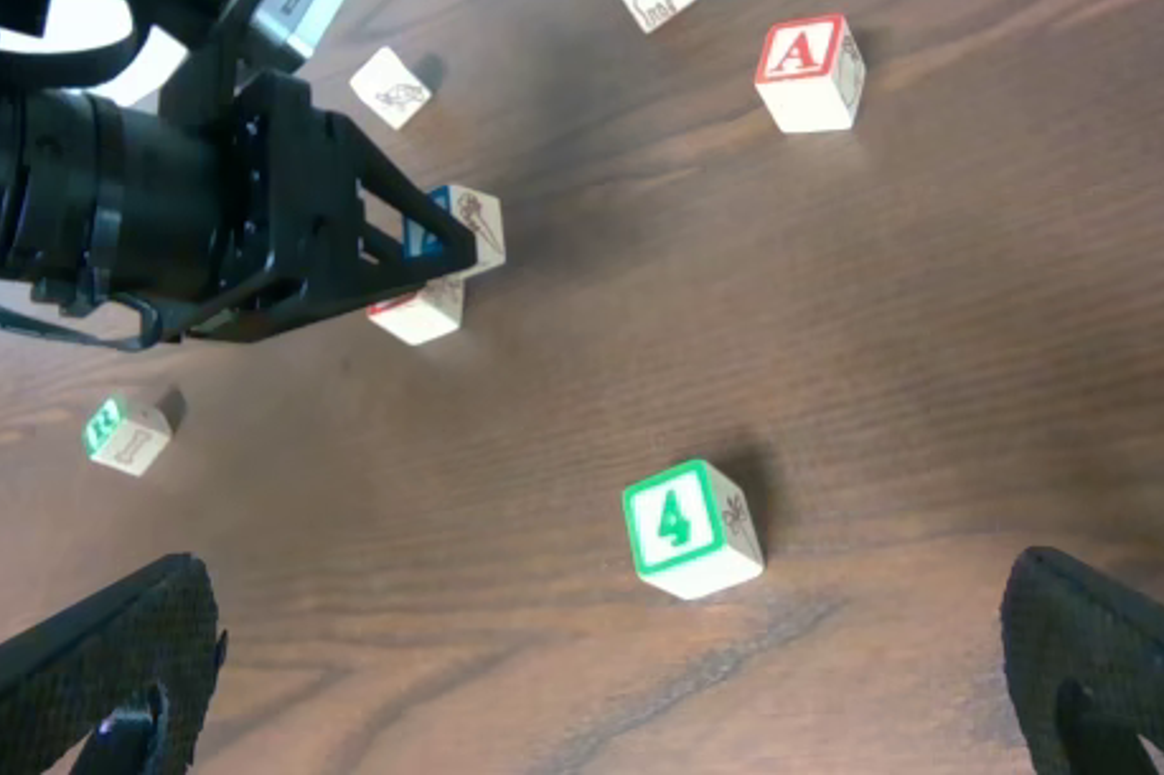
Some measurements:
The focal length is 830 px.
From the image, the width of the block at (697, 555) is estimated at four centimetres.
